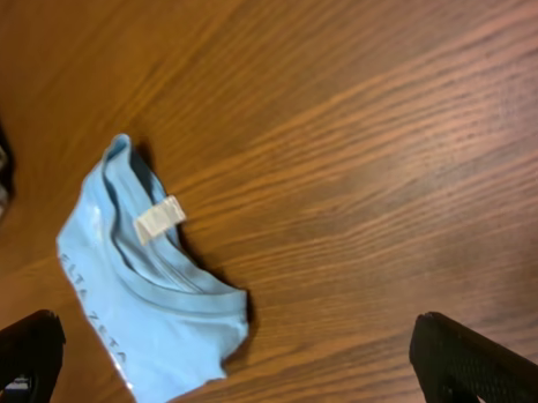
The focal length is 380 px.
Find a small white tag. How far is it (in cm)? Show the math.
Position in the image: (164, 216)
Opposite edges: (137, 231), (179, 206)
Size in the image = sqrt((179 - 137)**2 + (231 - 206)**2) = 49 px
True size ~ 4.6 cm
Distance = focal length * true size / size in the image = 380 * 4.6 / 49 = 35.7 cm
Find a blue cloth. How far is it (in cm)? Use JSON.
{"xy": [164, 312], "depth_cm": 31.4}
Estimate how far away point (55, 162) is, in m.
0.49
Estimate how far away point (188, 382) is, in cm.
32.3
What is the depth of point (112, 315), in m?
0.35
